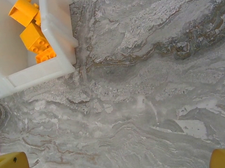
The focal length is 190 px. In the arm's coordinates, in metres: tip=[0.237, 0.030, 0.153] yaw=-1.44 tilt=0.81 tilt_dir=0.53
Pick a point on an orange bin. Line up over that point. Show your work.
Orange bin: at (54, 4)
Where the gripper would land: (165, 150)
Error right in the image ≈ -0.129 m
Error up in the image ≈ 0.207 m
Image right, in the arm's axes = (cos(yaw), sin(yaw)) = (cos(-1.44), sin(-1.44)) = (0.130, -0.991)
Image up, in the arm's axes = (-sin(yaw), cos(yaw)) = (0.991, 0.130)
Move = error right * image right + error up * image up = -0.129 * (0.130, -0.991) + 0.207 * (0.991, 0.130) = (0.188, 0.155) m
Target = tip + move = (0.237, 0.030) + (0.188, 0.155) = (0.425, 0.185) m
Distance to move = sqrt(0.188^2 + 0.155^2) = 0.244 m
Lined up already (within 0.02 m)? 0.244 >= 0.02, so no
